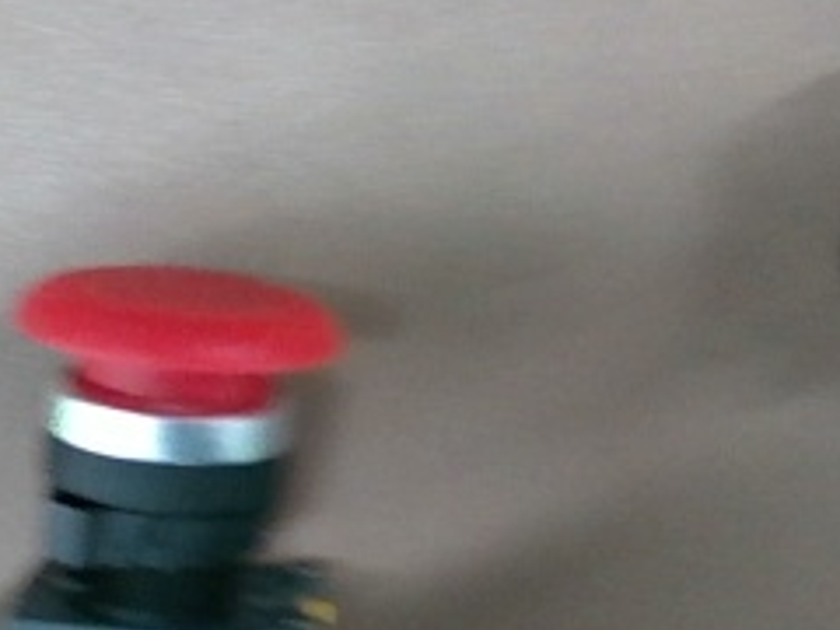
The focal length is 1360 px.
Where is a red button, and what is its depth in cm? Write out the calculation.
Pixel: (166, 341)
Endpoints: (40, 341), (341, 341)
Size in the image = 341 - 40 = 301 px
Real size ≈ 3.5 cm
Depth = focal length × real size / size in the image = 1360 × 3.5 / 301 = 15.8 cm
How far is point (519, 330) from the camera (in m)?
0.184
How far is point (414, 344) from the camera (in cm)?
18.4
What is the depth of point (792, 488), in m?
0.186
